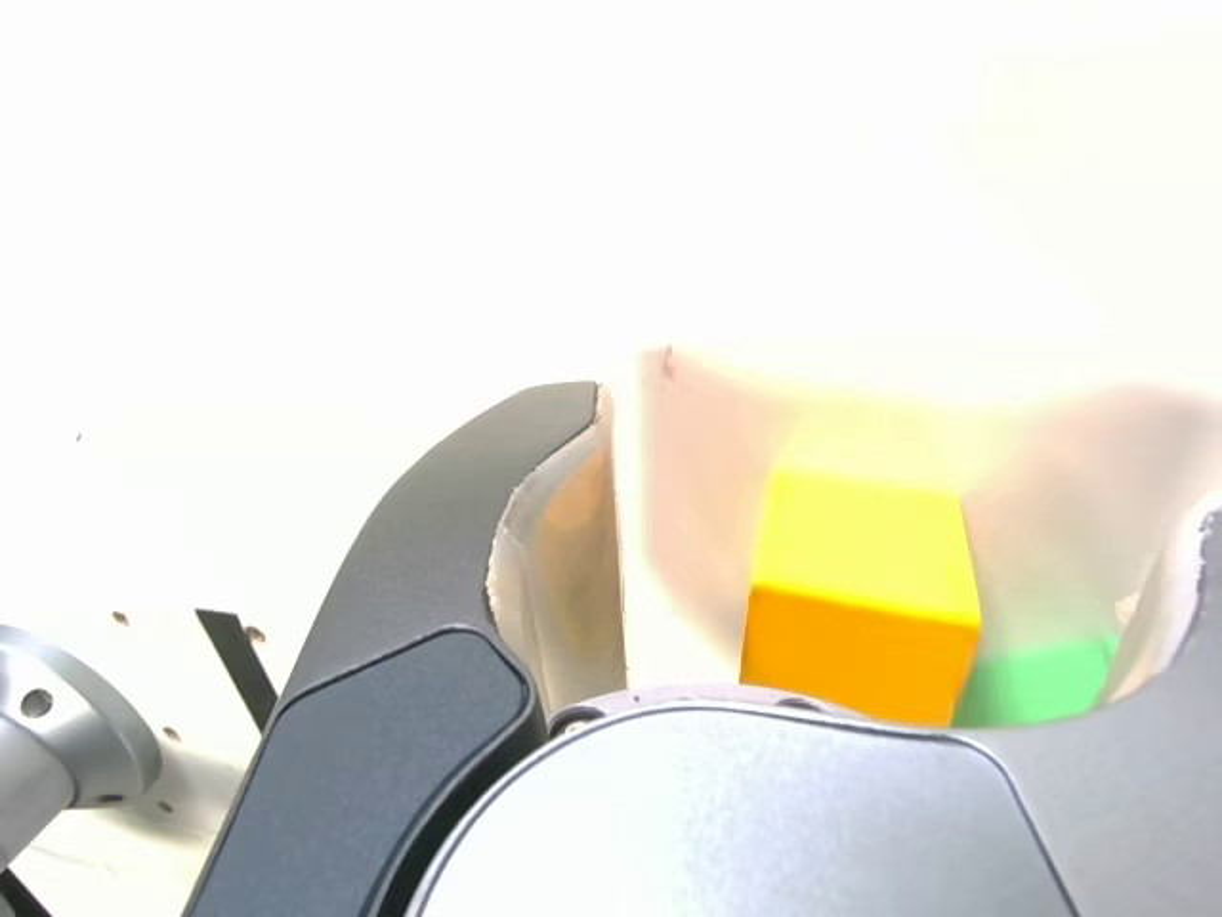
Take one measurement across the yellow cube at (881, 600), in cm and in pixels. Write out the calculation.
Physical span: about 3.9 cm
Opposite edges: (752, 579), (978, 616)
Span in the image = sqrt((978 - 752)^2 + (616 - 579)^2) = 229 px
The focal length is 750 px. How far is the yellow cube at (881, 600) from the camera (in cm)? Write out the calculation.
Depth = focal length * physical span / span in the image = 750 * 3.9 / 229 = 12.8 cm
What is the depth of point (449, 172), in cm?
15.6
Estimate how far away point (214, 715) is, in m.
0.297
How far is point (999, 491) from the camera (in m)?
0.156
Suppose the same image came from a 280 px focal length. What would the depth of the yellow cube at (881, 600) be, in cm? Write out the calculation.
Depth = focal length * physical span / span in the image = 280 * 3.9 / 229 = 4.8 cm
